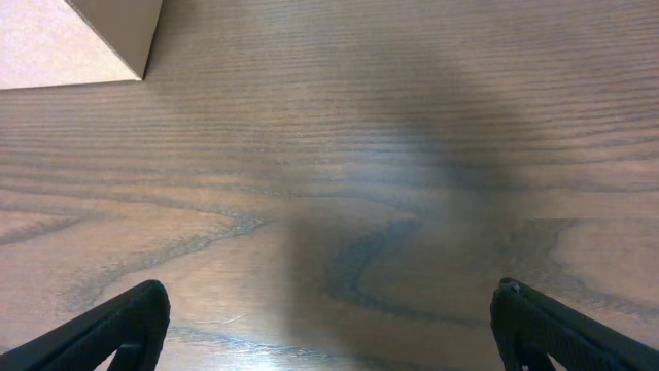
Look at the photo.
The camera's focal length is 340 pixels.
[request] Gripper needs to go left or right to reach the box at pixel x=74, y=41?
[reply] left
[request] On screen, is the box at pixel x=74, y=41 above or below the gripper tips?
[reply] above
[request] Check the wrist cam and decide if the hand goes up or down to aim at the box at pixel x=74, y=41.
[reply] up
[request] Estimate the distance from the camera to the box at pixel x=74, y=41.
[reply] 19.7 cm
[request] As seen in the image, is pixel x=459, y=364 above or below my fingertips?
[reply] below
